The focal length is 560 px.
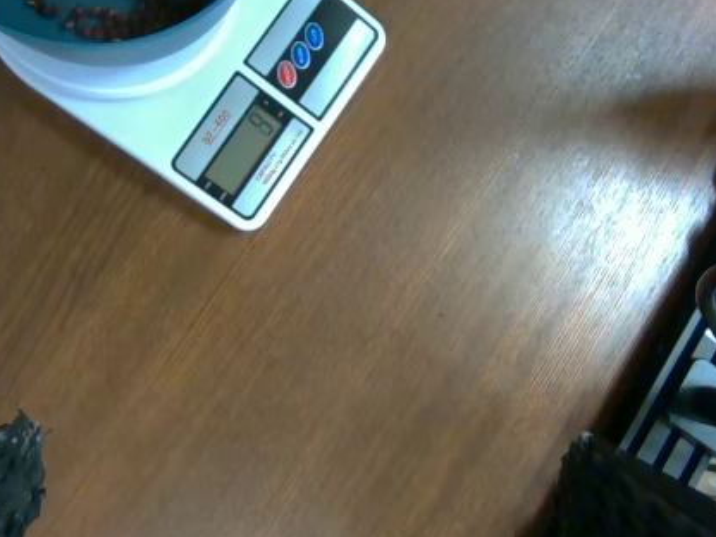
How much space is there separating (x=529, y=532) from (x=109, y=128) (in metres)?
0.356

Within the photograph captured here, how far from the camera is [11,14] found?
0.264m

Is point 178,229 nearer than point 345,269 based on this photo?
Yes

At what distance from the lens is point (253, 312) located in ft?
1.096

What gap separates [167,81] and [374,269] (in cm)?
16.3

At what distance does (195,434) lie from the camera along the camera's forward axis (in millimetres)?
324

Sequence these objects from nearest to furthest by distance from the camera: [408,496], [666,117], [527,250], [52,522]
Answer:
[52,522], [408,496], [527,250], [666,117]

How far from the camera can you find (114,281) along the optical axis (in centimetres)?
31.6

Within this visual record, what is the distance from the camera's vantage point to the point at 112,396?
1.030 ft

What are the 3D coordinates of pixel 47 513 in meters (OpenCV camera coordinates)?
(-0.177, 0.140, 0.304)

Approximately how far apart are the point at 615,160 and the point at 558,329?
0.399 ft

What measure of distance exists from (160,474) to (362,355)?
0.138m

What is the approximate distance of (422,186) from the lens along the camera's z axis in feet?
1.183

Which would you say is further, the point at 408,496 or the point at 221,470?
the point at 408,496

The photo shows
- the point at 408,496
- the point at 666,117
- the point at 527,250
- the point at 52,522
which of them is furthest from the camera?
the point at 666,117

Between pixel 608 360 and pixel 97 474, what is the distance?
12.98 inches

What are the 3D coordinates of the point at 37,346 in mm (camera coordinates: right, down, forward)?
(-184, 45, 306)

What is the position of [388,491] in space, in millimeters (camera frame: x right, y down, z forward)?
(18, 138, 348)

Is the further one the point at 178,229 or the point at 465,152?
the point at 465,152

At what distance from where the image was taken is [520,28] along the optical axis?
38.0 cm

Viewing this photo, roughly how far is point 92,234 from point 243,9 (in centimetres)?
15.8

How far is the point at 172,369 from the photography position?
322mm

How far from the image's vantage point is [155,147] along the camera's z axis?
30.2 cm
